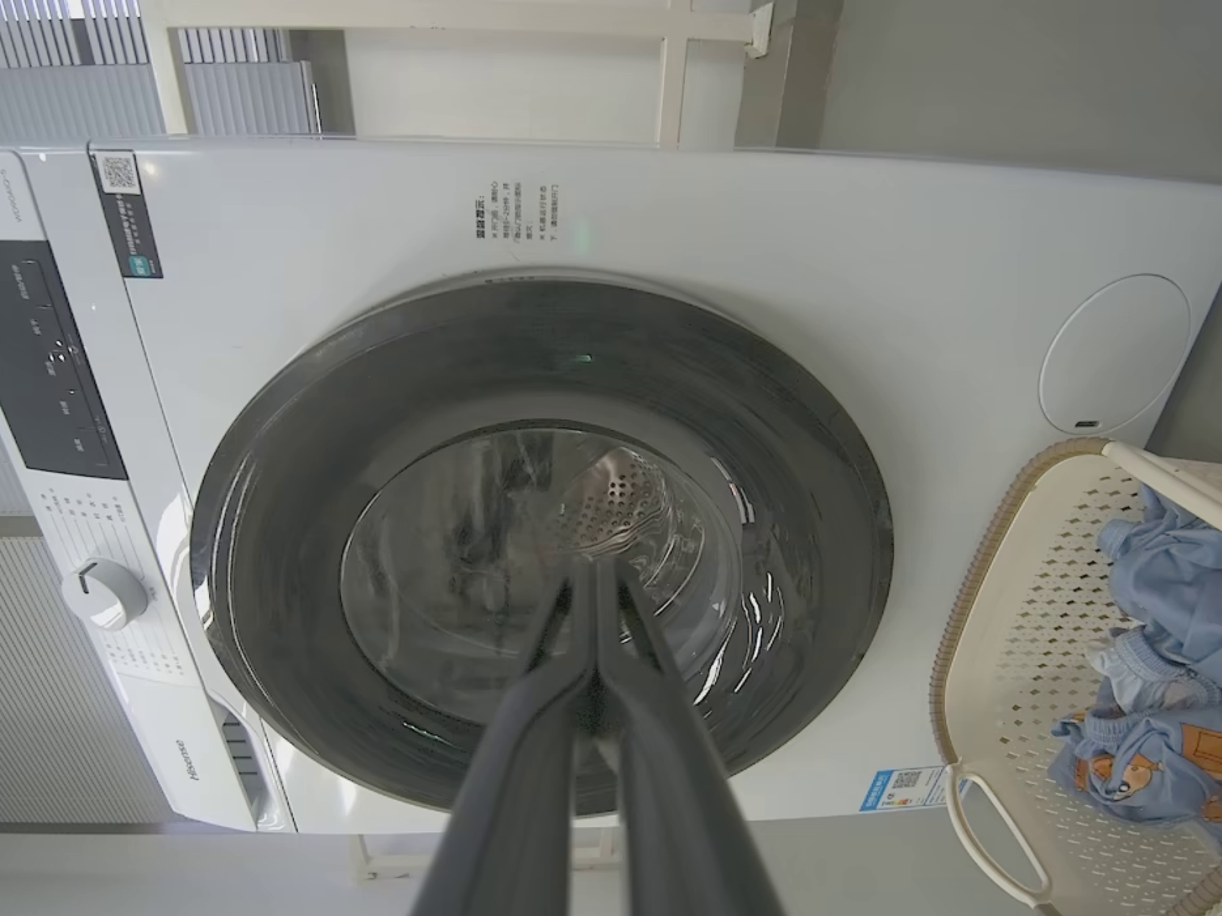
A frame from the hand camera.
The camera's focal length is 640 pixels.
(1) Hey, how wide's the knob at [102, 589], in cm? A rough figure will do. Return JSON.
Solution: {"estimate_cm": 5}
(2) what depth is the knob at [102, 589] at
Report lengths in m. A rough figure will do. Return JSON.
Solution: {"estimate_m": 0.43}
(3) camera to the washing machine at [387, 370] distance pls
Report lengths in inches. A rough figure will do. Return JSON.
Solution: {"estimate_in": 14}
